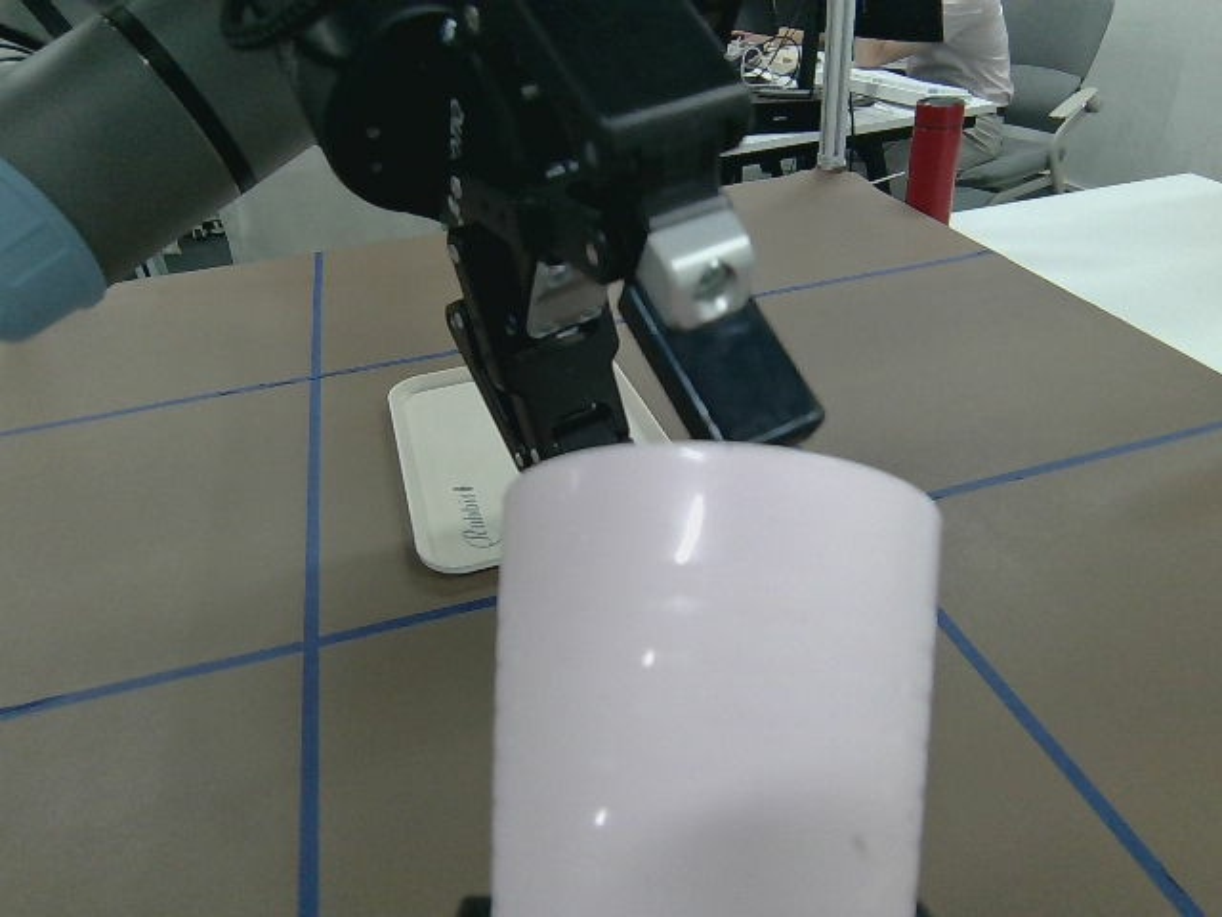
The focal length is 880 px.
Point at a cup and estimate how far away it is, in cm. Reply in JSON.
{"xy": [718, 606], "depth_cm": 14.7}
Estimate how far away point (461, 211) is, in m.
0.279
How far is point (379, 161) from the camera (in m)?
0.266
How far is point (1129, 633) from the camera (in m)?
0.545
